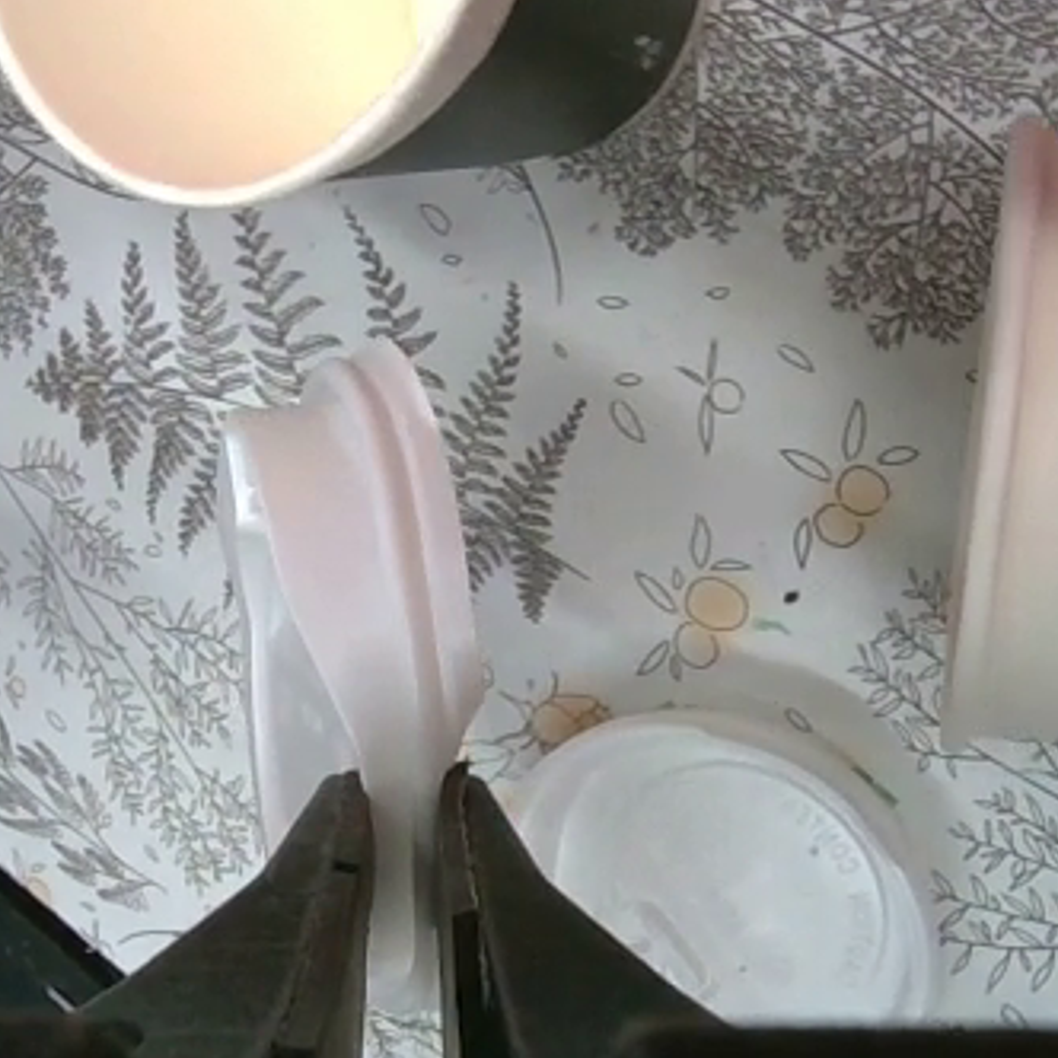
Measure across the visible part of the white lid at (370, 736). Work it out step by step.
Physical size: about 8.0 cm
Edges: (322, 368), (406, 1009)
Size in pixels = sqrt((406 - 322)^2 + (1009 - 368)^2) = 646 px
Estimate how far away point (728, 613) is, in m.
0.253
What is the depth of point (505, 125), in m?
0.185
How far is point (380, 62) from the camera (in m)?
0.239
